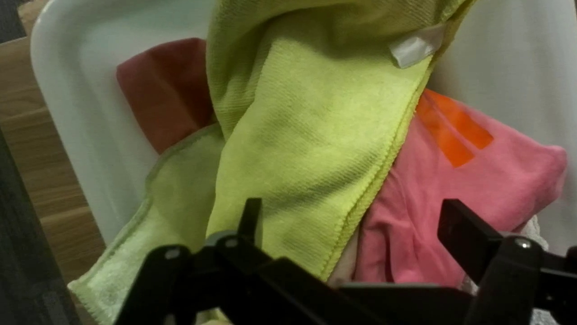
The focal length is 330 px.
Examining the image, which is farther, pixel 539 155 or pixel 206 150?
pixel 206 150

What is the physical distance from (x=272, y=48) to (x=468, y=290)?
167 millimetres

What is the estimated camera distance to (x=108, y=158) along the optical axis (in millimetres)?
186

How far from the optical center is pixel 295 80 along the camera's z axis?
0.18 metres

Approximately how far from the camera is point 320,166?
0.565 ft

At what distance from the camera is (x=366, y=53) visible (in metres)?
0.21

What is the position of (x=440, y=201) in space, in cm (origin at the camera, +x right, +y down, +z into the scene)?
(8.5, 2.1, 18.6)

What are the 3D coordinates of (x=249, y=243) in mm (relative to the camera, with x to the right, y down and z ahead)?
(-14, 28, 115)

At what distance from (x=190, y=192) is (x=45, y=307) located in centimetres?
158.5

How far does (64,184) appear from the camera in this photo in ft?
1.77

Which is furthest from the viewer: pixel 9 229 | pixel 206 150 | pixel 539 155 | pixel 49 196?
pixel 9 229

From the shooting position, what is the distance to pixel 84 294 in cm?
17.7

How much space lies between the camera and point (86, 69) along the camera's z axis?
0.607 feet

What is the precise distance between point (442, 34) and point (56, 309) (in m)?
1.71

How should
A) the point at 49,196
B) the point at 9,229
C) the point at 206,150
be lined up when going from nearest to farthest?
the point at 206,150 → the point at 49,196 → the point at 9,229

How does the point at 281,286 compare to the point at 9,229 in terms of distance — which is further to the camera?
the point at 9,229

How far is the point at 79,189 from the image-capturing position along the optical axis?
0.54 m

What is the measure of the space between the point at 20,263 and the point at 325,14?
65.75 inches

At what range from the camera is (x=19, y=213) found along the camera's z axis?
1301mm

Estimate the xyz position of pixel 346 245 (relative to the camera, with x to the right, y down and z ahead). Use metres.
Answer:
(0.031, 0.044, 0.180)

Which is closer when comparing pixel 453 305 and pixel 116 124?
pixel 453 305

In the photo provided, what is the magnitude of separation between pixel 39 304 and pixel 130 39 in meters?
1.63

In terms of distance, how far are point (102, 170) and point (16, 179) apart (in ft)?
4.75
